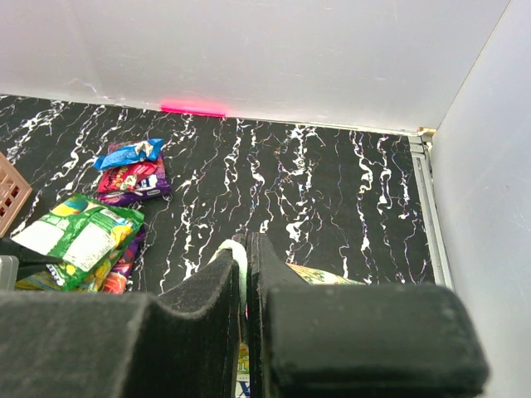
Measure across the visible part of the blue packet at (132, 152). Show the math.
Actual size ~ 11.3 cm
Endpoints: (97, 159), (160, 148)
Size in pixels = sqrt((160 - 97)**2 + (159 - 148)**2) = 64 px
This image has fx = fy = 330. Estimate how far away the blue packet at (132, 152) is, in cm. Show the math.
Distance from the camera = focal length * actual size / size in pixels = 330 * 11.3 / 64 = 58.3 cm
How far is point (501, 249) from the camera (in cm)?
44.2
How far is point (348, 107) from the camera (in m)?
0.73
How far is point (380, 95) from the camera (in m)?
0.70
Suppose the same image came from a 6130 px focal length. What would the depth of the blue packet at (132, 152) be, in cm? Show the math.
Distance from the camera = focal length * actual size / size in pixels = 6130 * 11.3 / 64 = 1082.3 cm
